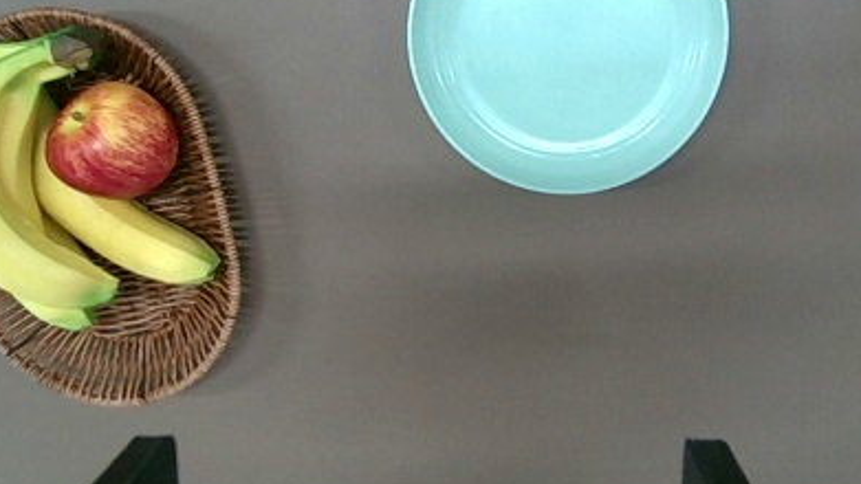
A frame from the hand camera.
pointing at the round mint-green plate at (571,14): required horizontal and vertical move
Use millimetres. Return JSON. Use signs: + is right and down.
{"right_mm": 63, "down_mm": -105}
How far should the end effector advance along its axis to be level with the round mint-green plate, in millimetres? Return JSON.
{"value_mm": 387}
